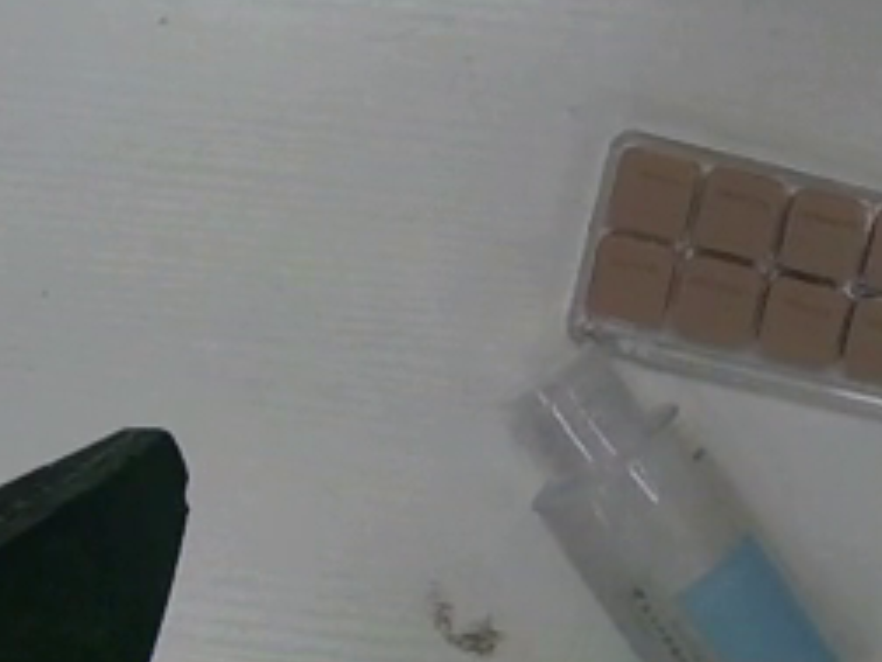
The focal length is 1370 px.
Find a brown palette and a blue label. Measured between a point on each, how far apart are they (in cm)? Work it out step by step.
Brown palette: at (771, 278), depth ≈ 32.4 cm
Blue label: at (747, 618), depth ≈ 29.8 cm
Difference across the image ≈ 7.5 cm
Depth difference = 32.4 − 29.8 = 2.6 cm
Total distance = √(difference across the image² + depth difference²) = √(7.5² + 2.6²) = 7.9 cm
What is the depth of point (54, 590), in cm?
11.9
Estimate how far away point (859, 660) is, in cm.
34.2
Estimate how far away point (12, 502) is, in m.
0.119
